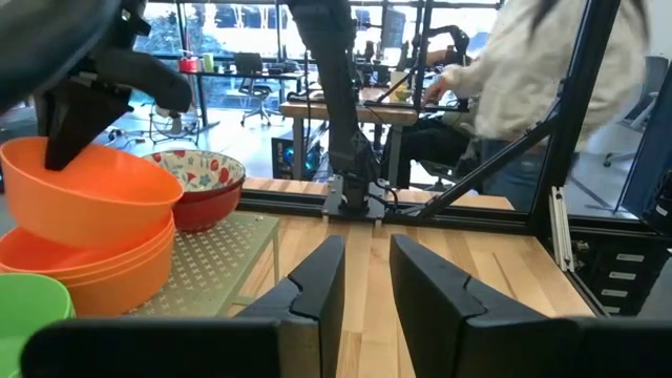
Find: distance between gripper tips and the plain orange mini bowl at (87,205).
A. 35.3 centimeters
B. 21.7 centimeters
B. 21.7 centimeters
